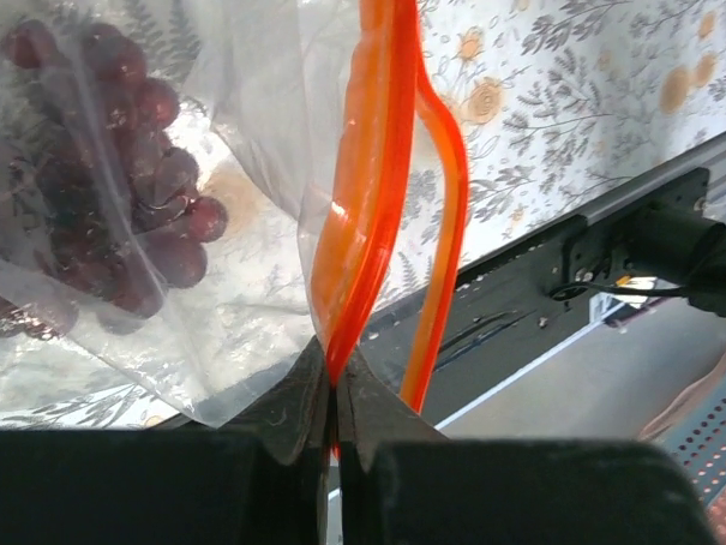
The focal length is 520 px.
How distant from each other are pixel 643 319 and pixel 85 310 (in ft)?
1.804

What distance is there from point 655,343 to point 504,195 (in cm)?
35.3

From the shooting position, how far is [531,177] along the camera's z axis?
398 mm

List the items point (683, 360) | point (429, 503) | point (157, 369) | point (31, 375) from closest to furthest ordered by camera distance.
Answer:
point (429, 503)
point (31, 375)
point (157, 369)
point (683, 360)

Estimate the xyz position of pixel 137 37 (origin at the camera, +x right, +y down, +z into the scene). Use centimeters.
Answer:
(-10.1, -10.5, 22.7)

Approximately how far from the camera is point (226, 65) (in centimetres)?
25.3

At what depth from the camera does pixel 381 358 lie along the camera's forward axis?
0.380 m

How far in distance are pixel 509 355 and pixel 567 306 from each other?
7.4 centimetres

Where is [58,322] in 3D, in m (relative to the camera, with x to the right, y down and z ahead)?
(-0.152, 0.025, 0.249)

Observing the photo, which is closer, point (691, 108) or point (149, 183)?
point (149, 183)

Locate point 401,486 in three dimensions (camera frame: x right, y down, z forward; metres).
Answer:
(0.002, 0.013, 0.032)

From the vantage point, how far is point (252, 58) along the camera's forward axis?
0.259 meters

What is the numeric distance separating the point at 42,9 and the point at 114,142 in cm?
5.8

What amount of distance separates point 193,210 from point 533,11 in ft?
0.835

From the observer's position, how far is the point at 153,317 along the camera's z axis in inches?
10.80

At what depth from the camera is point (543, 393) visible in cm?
51.6

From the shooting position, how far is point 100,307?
0.257m

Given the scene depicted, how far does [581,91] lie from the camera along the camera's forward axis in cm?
39.3

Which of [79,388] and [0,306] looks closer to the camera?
[0,306]

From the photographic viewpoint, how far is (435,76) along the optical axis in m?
0.319

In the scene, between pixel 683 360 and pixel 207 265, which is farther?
pixel 683 360

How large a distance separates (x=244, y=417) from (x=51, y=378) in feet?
0.742

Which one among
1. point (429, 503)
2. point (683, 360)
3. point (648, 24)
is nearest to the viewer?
point (429, 503)
